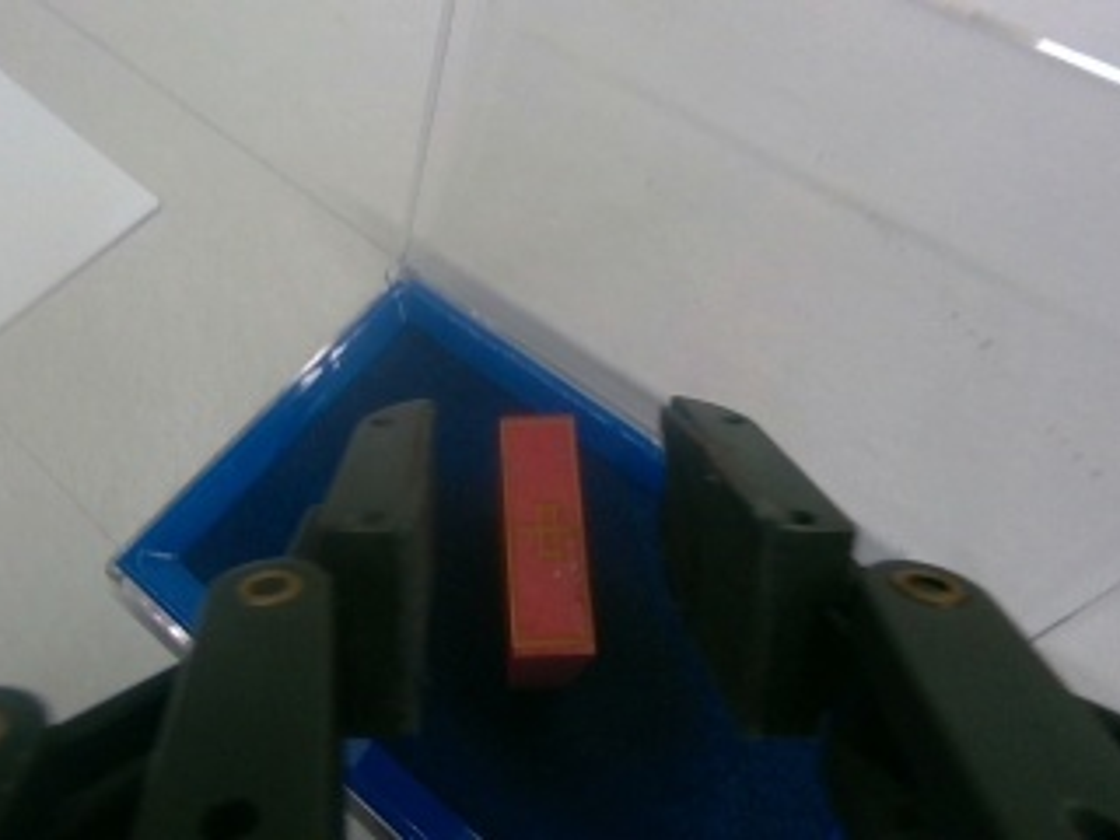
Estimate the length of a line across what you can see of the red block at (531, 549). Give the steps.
Physical size ≈ 1.0 cm
Edge pixels: (501, 551), (585, 546)
Size in pixels = √((585 − 501)² + (551 − 546)²) = 84 px
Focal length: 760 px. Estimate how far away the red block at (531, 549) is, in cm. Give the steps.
Depth = focal length × physical size / size in pixels = 760 × 1.0 / 84 = 9.0 cm
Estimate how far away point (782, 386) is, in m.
0.169
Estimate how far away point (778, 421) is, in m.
0.166
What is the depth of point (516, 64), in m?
0.215
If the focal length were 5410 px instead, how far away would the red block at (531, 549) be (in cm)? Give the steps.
Depth = focal length × physical size / size in pixels = 5410 × 1.0 / 84 = 64.4 cm
